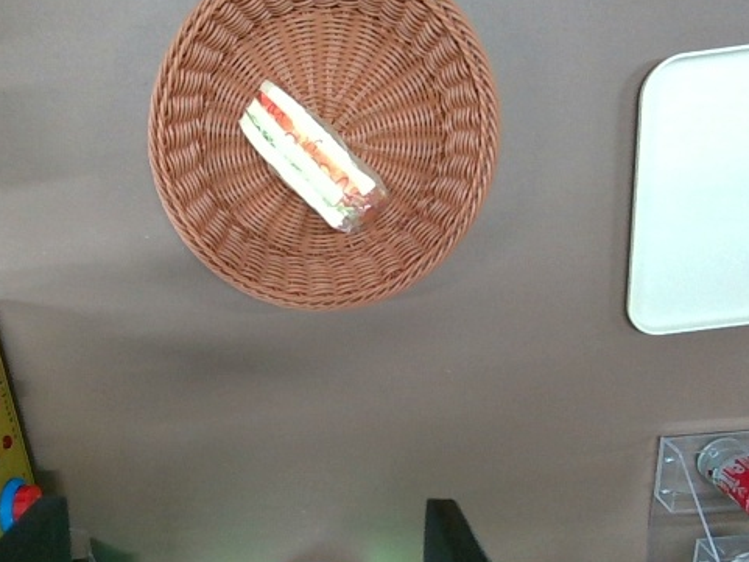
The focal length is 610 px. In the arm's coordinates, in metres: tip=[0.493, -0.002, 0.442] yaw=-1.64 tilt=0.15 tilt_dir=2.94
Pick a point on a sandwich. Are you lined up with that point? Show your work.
Sandwich: at (312, 156)
Spot straight below the gripper: (289, 229)
Error right in the image ≈ 0.020 m
Error up in the image ≈ 0.073 m
Image right, in the arm's axes = (cos(yaw), sin(yaw)) = (cos(-1.64), sin(-1.64)) = (-0.069, -0.998)
Image up, in the arm's axes = (-sin(yaw), cos(yaw)) = (0.998, -0.069)
Move = error right · image right + error up · image up = 0.020 · (-0.069, -0.998) + 0.073 · (0.998, -0.069) = (0.071, -0.025) m
Goal = tip + move = (0.493, -0.002) + (0.071, -0.025) = (0.564, -0.027) m
Distance to move = √(0.071² + (-0.025)²) = 0.075 m
Lined up (within 0.02 m)? 0.075 ≥ 0.02, so no
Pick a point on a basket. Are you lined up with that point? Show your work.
Basket: at (217, 198)
Spot straight below the gripper: (289, 229)
Error right in the image ≈ -0.067 m
Error up in the image ≈ 0.031 m
Image right, in the arm's axes = (cos(yaw), sin(yaw)) = (cos(-1.64), sin(-1.64)) = (-0.069, -0.998)
Image up, in the arm's axes = (-sin(yaw), cos(yaw)) = (0.998, -0.069)
Move = error right · image right + error up · image up = -0.067 · (-0.069, -0.998) + 0.031 · (0.998, -0.069) = (0.036, 0.065) m
Goal = tip + move = (0.493, -0.002) + (0.036, 0.065) = (0.529, 0.063) m
Distance to move = √(0.036² + 0.065²) = 0.074 m
Lined up (within 0.02 m)? 0.074 ≥ 0.02, so no
